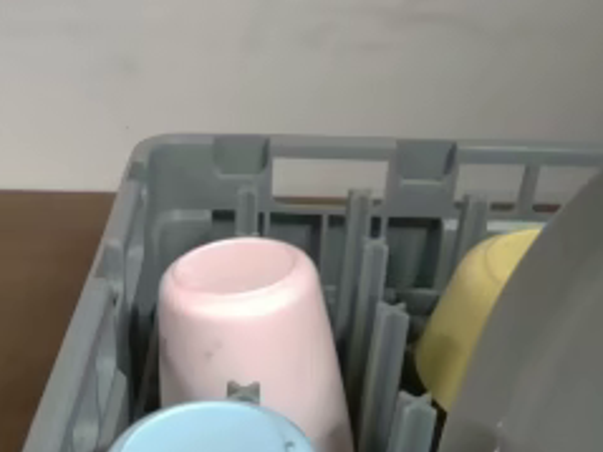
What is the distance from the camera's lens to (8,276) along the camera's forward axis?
1.612 ft

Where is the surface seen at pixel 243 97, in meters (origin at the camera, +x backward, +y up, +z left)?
(-0.599, 0.092, 0.044)

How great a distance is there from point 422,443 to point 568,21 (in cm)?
42.0

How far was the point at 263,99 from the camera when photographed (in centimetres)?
60.1

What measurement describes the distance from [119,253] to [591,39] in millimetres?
411

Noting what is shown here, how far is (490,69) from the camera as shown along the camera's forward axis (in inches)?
23.89

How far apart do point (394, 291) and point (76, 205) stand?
252mm

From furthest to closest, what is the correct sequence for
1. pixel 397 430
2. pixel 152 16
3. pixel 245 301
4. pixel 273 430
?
pixel 152 16 → pixel 245 301 → pixel 397 430 → pixel 273 430

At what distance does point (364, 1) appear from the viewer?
579mm

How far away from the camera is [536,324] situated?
0.926 ft

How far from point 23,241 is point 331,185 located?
0.216 m

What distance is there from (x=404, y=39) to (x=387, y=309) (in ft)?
1.075

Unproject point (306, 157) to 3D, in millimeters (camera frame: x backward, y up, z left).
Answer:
(-445, 35, -1)

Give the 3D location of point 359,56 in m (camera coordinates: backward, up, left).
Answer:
(-0.595, 0.116, -0.036)

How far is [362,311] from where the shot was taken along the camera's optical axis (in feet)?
1.191

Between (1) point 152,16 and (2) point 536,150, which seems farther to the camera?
(1) point 152,16

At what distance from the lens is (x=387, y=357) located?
313 millimetres

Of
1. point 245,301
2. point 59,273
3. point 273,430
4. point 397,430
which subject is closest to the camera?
point 273,430

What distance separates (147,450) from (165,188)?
0.249 m

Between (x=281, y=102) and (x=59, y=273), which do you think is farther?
(x=281, y=102)

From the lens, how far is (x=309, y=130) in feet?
2.013

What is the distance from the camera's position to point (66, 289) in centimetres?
48.1

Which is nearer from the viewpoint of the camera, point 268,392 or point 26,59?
point 268,392
